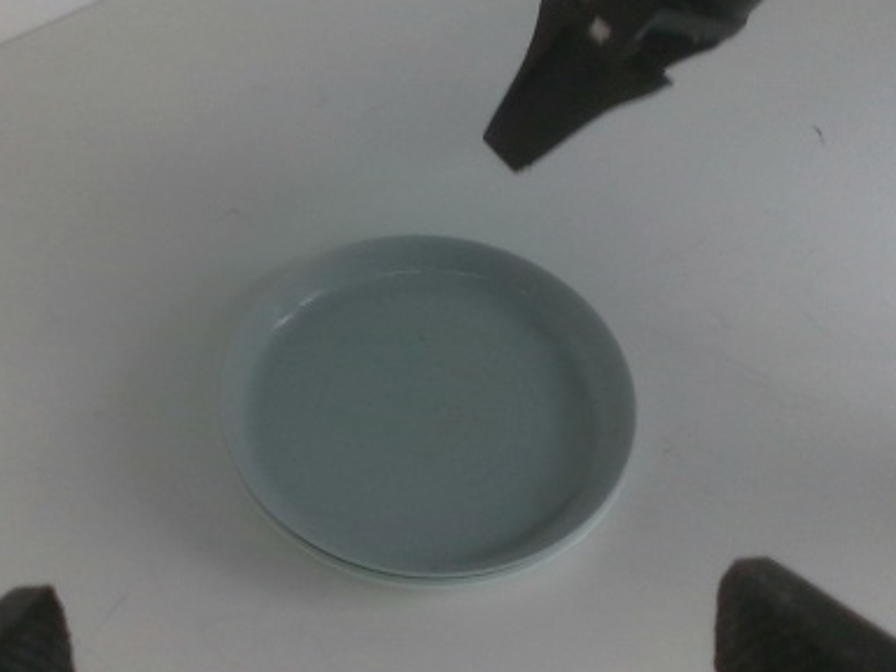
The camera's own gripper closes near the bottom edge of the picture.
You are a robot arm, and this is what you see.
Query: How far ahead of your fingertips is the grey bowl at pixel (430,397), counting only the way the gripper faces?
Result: 0.351 m from the fingertips.
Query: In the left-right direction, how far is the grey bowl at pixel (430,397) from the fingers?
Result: Just about 0.024 m right.
